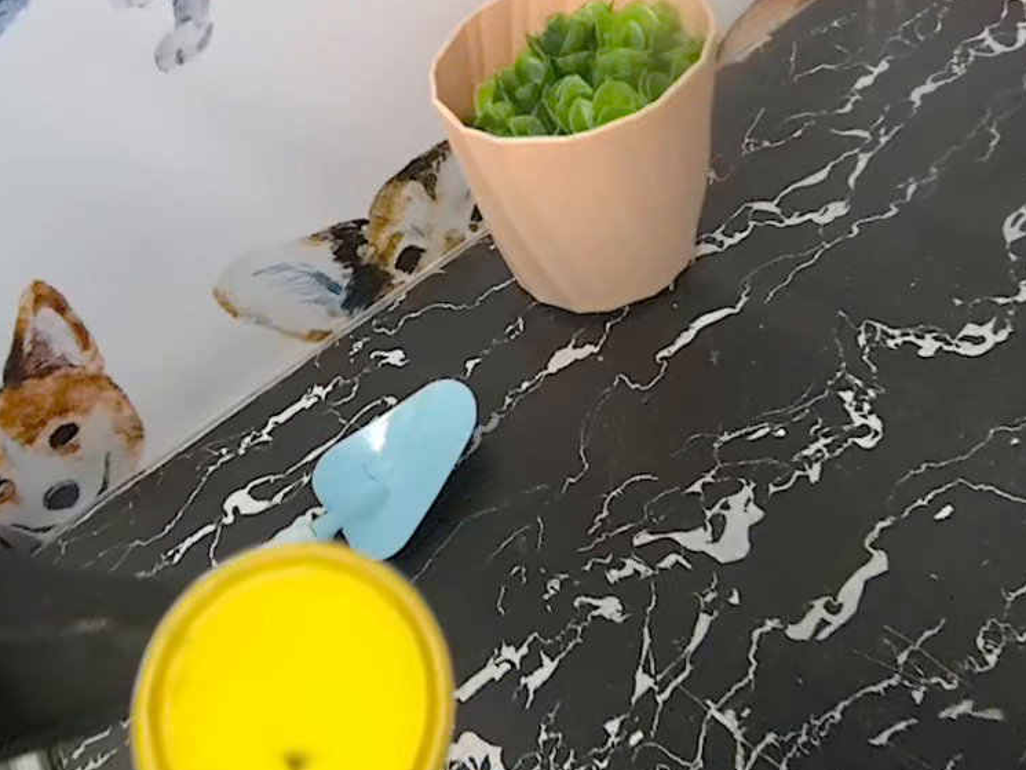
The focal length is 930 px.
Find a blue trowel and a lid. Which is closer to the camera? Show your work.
Blue trowel: pixel (400, 466), depth ≈ 44.3 cm
Lid: pixel (294, 723), depth ≈ 8.9 cm
Compare the depths: 8.9 < 44.3
Answer: lid
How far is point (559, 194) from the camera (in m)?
0.42
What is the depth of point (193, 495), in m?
0.48
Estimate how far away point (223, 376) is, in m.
0.57
